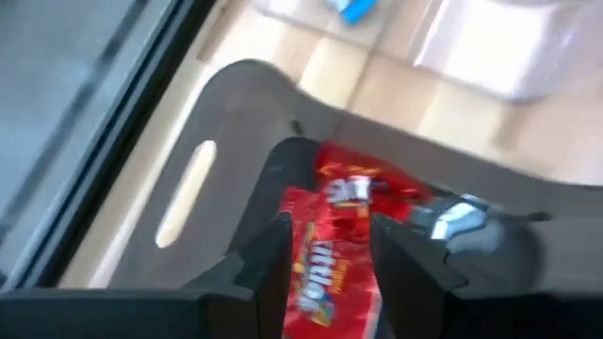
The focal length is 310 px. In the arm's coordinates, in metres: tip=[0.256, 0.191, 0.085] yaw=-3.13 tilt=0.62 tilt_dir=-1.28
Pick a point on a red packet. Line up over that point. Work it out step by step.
Red packet: at (325, 250)
Spot straight below the gripper: (345, 234)
Offset right in the picture: about -0.011 m
Offset up in the picture: about -0.008 m
Picture right, in the arm's axes = (cos(yaw), sin(yaw)) = (cos(-3.13), sin(-3.13)) = (-1.000, -0.012)
Picture up, in the arm's axes = (-sin(yaw), cos(yaw)) = (0.012, -1.000)
Move = offset right * picture right + offset up * picture up = -0.011 * (-1.000, -0.012) + (-0.008) * (0.012, -1.000) = (0.011, 0.008) m
Target = tip + move = (0.256, 0.191) + (0.011, 0.008) = (0.267, 0.199) m
Distance to move = sqrt(0.011^2 + 0.008^2) = 0.014 m
Lined up already (within 0.02 m)? 0.014 < 0.02, so yes
